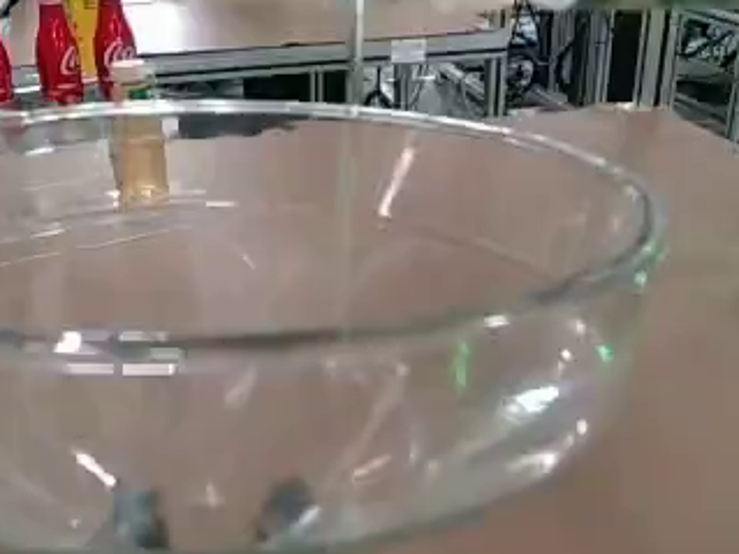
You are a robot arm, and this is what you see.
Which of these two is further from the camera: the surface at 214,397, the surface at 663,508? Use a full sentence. Between the surface at 214,397 and the surface at 663,508, the object deeper in the scene is the surface at 663,508.
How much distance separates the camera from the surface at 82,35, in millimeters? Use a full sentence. The z-distance from the camera to the surface at 82,35 is 1067 mm.
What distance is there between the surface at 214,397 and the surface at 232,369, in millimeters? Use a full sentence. A string stretched from the surface at 214,397 to the surface at 232,369 would measure 3 mm.
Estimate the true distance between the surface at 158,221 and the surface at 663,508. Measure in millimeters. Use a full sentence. The 3D distance between the surface at 158,221 and the surface at 663,508 comes to 520 mm.
